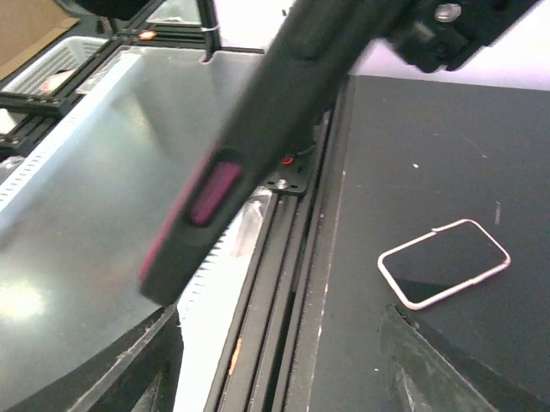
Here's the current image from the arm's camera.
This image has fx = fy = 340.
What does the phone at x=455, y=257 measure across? I'd say 83 mm.
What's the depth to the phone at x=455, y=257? It's 422 mm away.
